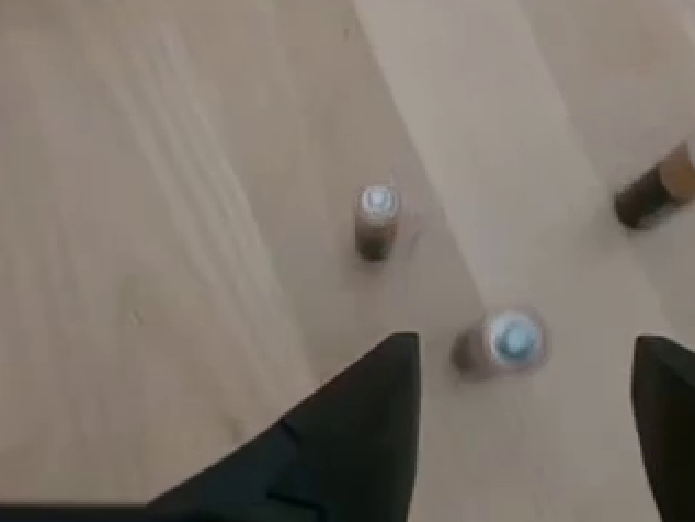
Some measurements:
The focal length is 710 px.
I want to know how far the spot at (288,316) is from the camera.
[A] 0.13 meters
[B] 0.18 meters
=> [B] 0.18 meters
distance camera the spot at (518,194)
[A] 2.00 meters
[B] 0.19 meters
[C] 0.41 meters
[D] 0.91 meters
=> [B] 0.19 meters
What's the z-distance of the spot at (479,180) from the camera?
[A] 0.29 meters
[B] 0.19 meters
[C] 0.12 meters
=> [B] 0.19 meters
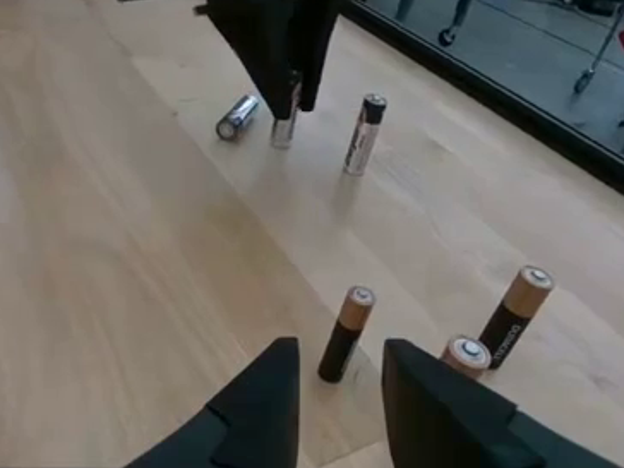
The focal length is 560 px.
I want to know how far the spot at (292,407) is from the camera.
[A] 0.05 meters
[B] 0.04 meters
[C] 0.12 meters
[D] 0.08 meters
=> [D] 0.08 meters
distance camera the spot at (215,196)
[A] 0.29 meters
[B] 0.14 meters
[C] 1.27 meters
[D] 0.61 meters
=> [A] 0.29 meters
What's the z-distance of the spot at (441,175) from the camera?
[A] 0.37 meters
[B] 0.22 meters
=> [A] 0.37 meters
